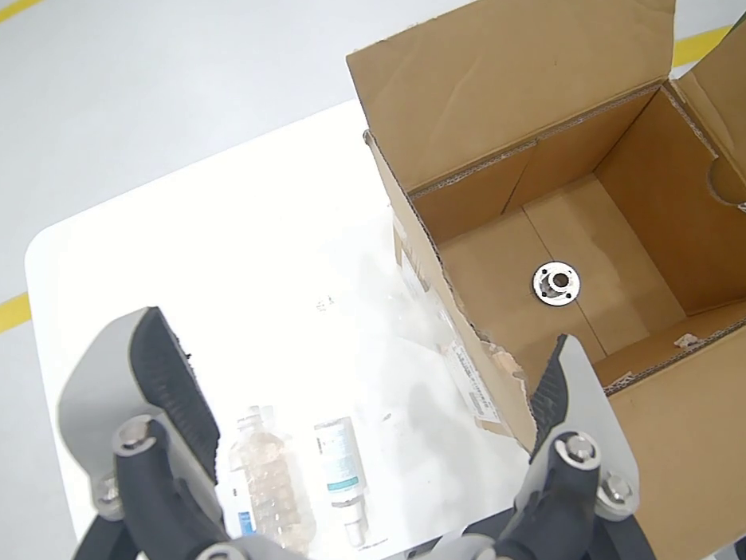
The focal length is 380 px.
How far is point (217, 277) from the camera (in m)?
0.526
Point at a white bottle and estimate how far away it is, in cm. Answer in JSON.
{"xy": [335, 437], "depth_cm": 43.8}
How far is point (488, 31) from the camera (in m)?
0.296
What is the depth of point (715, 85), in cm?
32.9
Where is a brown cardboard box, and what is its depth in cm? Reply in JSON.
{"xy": [530, 130], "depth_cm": 35.1}
